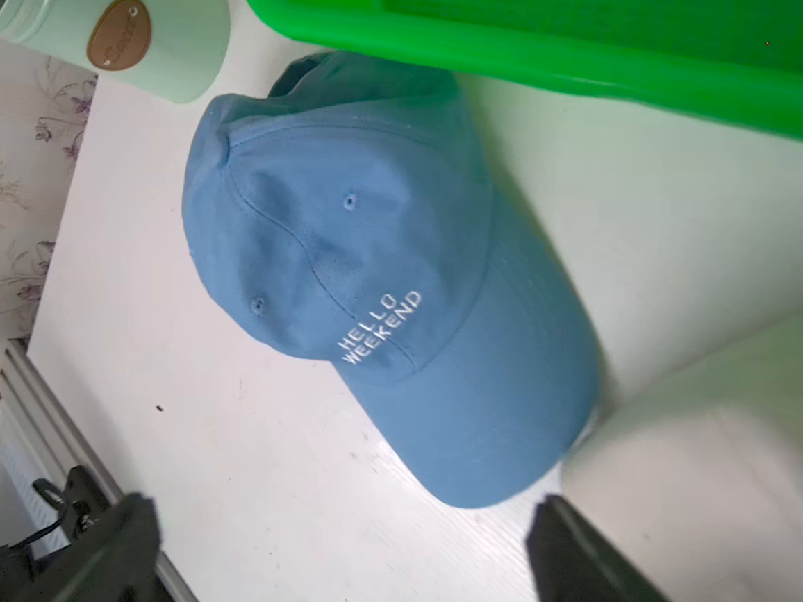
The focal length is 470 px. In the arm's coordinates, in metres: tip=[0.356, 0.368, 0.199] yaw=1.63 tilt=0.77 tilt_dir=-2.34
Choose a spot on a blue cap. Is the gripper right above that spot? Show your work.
Blue cap: at (354, 243)
Spot straight below the gripper: (512, 391)
Offset right in the image ≈ -0.056 m
Offset up in the image ≈ 0.063 m
Image right, in the arm's axes = (cos(yaw), sin(yaw)) = (cos(1.63), sin(1.63)) = (-0.059, 0.998)
Image up, in the arm's axes = (-sin(yaw), cos(yaw)) = (-0.998, -0.059)
Move = offset right * image right + offset up * image up = -0.056 * (-0.059, 0.998) + 0.063 * (-0.998, -0.059) = (-0.060, -0.060) m
Goal = tip + move = (0.356, 0.368) + (-0.060, -0.060) = (0.296, 0.308) m
Length of the move = sqrt((-0.060)^2 + (-0.060)^2) = 0.085 m
Lined up (within 0.02 m)? 0.085 >= 0.02, so no
